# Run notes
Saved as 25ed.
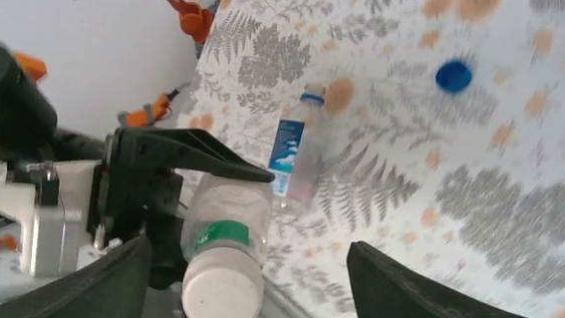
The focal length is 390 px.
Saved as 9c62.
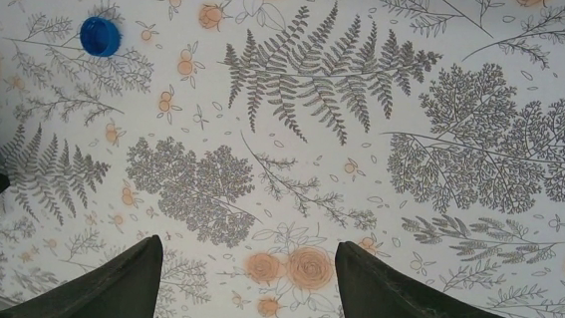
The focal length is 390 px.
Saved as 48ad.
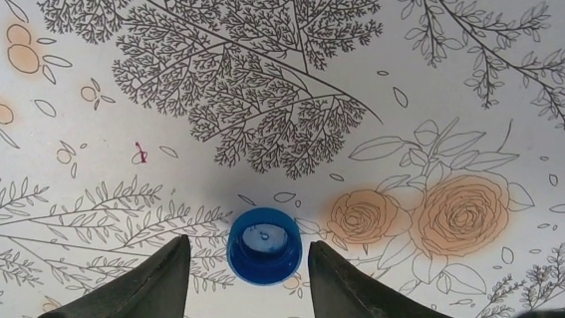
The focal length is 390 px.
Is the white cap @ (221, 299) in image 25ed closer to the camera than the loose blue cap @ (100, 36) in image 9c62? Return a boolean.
True
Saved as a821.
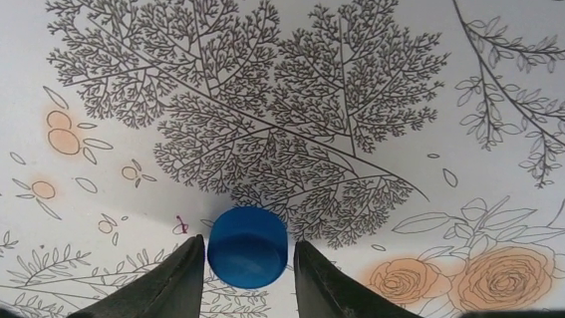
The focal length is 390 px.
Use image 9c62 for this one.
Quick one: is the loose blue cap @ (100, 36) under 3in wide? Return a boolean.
True
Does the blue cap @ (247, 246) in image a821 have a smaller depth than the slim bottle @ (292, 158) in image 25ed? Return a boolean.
True
